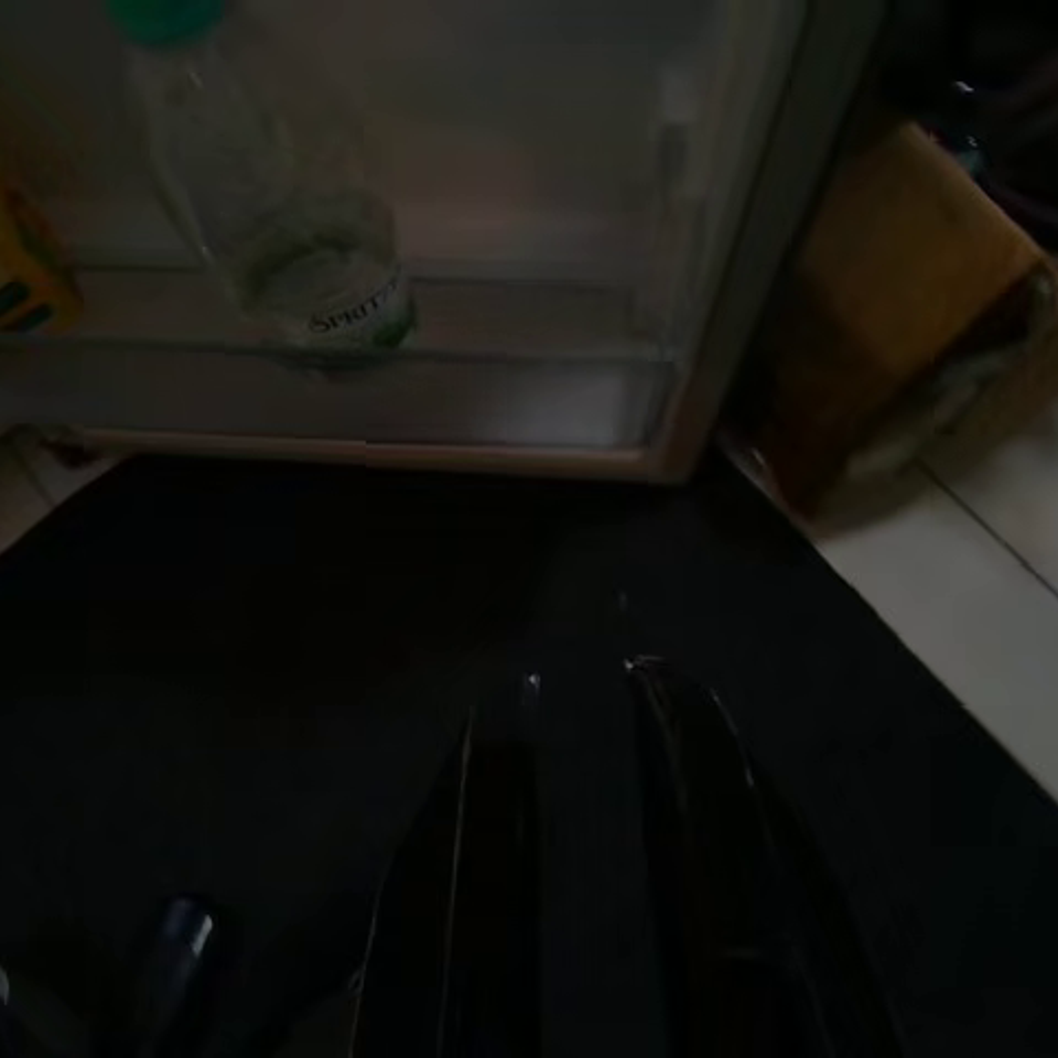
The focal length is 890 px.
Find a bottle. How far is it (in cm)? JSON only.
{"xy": [250, 142], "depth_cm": 23.6}
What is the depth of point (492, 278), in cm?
41.8
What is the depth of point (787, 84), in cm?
29.2
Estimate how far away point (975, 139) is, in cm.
45.3
